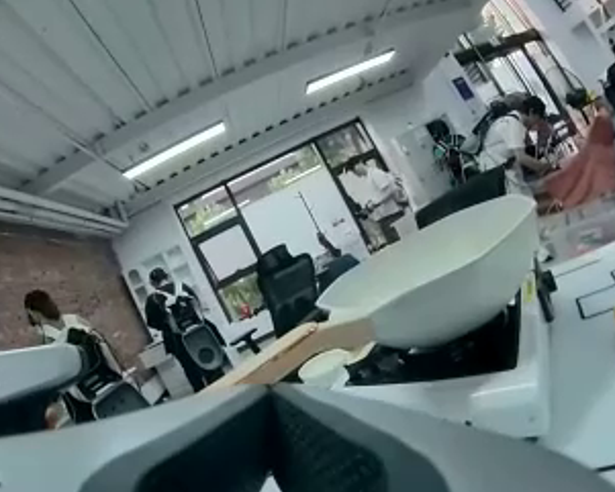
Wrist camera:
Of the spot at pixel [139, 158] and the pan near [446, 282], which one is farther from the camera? spot at pixel [139, 158]
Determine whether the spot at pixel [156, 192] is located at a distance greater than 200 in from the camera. no
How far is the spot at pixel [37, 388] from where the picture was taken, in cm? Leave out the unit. 12.3
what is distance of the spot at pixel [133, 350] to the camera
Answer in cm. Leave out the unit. 344.4
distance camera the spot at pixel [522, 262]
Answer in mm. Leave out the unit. 292
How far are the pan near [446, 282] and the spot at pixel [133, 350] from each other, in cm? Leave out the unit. 413.7
